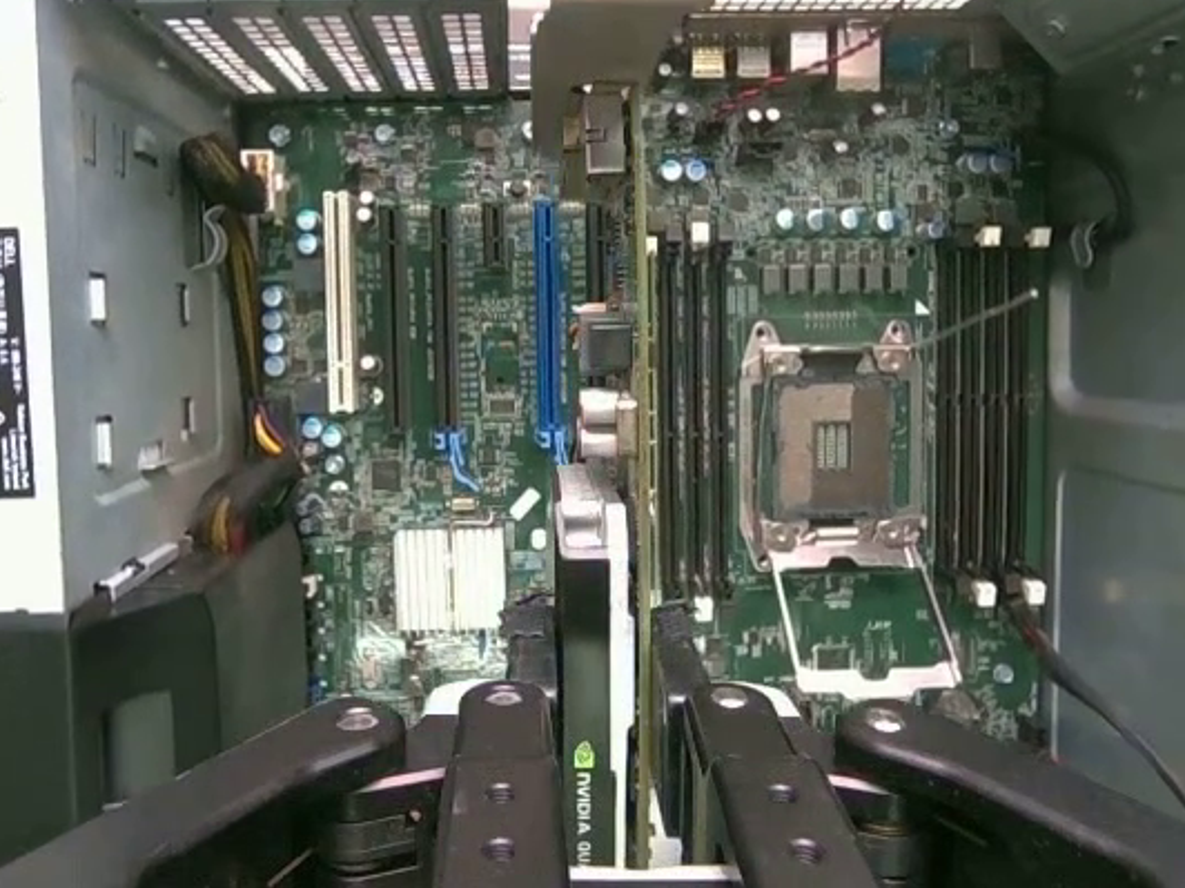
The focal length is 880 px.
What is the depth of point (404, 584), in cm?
35.3
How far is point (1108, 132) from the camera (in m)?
0.324
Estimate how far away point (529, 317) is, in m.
0.355
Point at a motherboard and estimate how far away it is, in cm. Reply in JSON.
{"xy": [845, 219], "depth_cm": 35.0}
